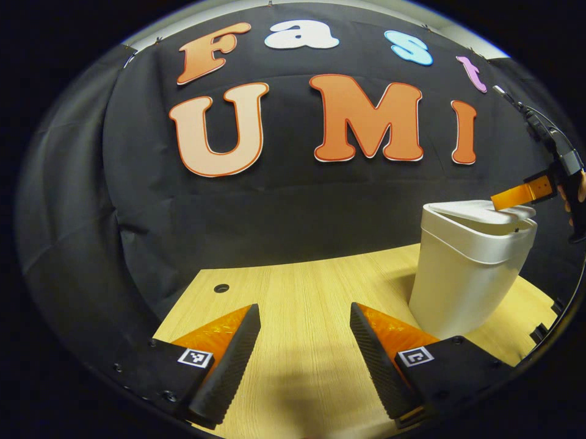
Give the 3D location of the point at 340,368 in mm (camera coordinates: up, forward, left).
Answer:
(-342, 276, -92)

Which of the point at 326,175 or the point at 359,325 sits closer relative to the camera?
the point at 359,325

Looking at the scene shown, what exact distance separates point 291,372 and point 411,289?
42.9cm

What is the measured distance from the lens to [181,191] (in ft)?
1.75

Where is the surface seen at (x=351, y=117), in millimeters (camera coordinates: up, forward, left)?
(323, 459, -157)

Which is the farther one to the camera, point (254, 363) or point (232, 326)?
point (254, 363)

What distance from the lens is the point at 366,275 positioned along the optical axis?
1.920 ft

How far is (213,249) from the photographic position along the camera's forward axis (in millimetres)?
632

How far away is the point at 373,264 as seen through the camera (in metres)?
0.64

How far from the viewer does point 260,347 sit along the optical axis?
0.35 meters

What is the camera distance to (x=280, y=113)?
0.45 meters

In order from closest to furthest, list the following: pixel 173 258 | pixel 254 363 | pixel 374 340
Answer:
pixel 374 340, pixel 254 363, pixel 173 258

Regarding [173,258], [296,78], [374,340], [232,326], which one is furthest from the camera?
[173,258]

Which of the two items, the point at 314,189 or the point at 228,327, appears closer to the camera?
the point at 228,327

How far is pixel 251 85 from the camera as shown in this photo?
40.5 centimetres

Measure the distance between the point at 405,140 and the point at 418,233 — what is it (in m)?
0.41

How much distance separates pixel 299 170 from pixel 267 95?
0.26m

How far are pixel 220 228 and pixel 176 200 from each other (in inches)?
7.11

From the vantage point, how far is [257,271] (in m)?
0.68

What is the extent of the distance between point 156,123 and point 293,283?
72.3 centimetres

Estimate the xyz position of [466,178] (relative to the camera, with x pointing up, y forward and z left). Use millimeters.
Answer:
(195, 543, -699)

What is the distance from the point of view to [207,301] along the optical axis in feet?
1.68

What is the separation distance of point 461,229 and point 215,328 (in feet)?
1.05
